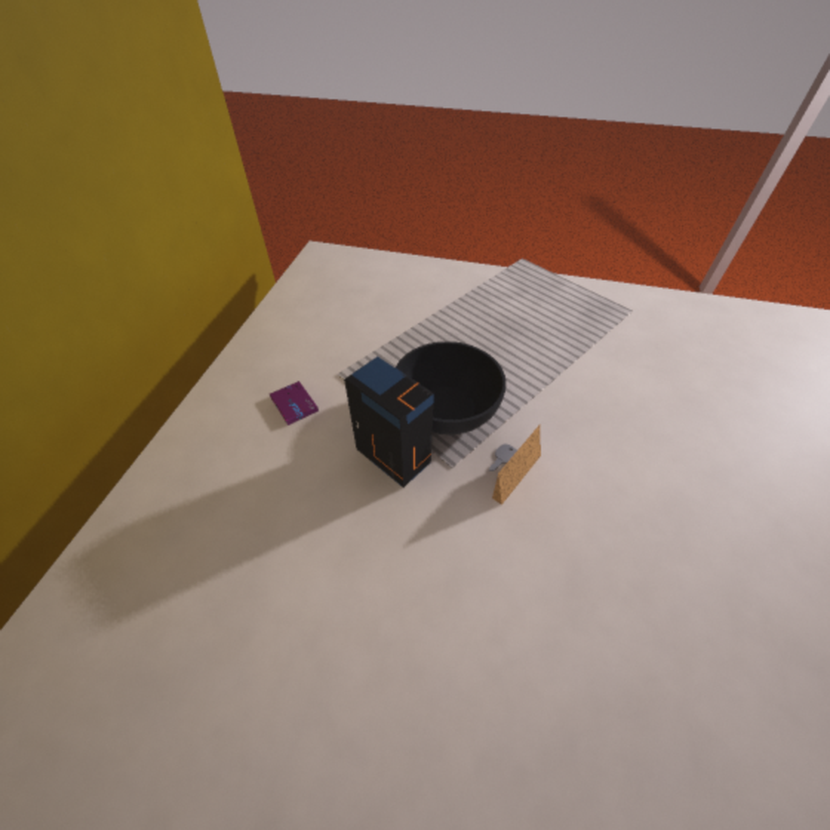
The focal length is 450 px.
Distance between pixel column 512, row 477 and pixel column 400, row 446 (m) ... 0.13
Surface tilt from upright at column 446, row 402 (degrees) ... 90
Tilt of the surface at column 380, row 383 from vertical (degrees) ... 90
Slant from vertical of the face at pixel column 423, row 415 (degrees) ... 0
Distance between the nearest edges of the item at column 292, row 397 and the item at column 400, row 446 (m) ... 0.08
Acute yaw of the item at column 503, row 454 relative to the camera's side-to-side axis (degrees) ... 45
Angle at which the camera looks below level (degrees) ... 50
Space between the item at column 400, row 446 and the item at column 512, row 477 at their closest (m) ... 0.08
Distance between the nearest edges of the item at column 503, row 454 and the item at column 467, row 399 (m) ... 0.03
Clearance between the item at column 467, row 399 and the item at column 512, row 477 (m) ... 0.05
